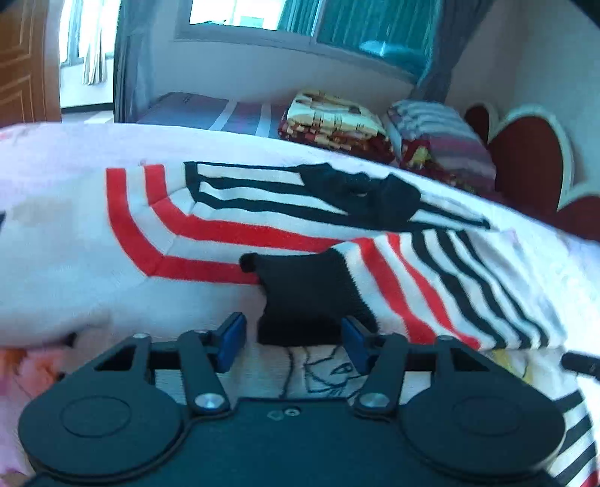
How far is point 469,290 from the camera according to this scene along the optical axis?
0.685ft

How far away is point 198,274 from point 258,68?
1621mm

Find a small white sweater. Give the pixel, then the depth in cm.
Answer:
(225, 232), 19.6 cm

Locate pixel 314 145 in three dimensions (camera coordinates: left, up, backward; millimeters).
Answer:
(-84, 448, -1079)

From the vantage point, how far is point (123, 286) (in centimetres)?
14.2

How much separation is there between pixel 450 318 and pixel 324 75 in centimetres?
165.3

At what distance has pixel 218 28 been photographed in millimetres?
1180

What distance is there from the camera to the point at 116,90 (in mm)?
1204

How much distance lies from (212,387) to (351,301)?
12.2 cm

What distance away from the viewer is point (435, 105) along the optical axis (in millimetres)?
1293

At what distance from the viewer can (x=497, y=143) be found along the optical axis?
3.958 feet

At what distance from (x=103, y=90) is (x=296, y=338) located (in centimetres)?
356.7

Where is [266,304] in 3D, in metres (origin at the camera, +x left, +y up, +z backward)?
(0.015, -0.027, -0.154)

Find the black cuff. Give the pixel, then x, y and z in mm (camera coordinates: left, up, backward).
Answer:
[304,296], at (-6, -24, -163)

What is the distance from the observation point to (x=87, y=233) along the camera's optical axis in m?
0.168

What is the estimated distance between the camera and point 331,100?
129.9cm

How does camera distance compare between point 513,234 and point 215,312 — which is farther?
point 513,234

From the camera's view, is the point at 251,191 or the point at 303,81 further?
the point at 303,81

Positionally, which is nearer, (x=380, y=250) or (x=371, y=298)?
(x=371, y=298)
